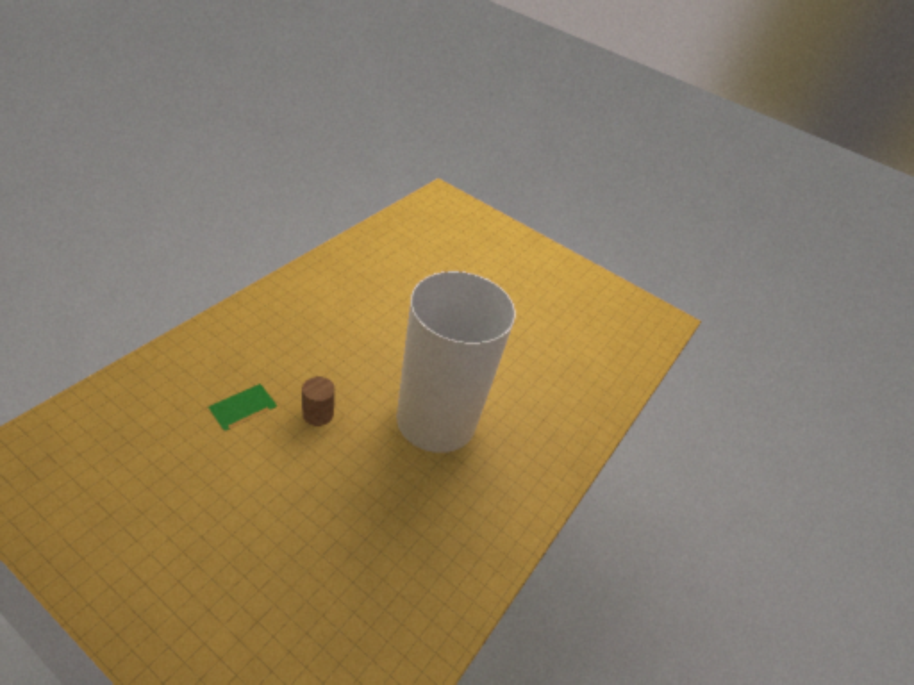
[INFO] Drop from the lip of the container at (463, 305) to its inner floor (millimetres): 240mm
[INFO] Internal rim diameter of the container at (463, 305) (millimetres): 135mm
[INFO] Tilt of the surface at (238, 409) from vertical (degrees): 90 deg
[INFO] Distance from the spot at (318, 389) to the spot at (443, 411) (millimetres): 190mm
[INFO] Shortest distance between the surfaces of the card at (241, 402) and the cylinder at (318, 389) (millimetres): 40mm
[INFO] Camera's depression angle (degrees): 45 deg
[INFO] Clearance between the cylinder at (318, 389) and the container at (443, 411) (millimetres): 95mm
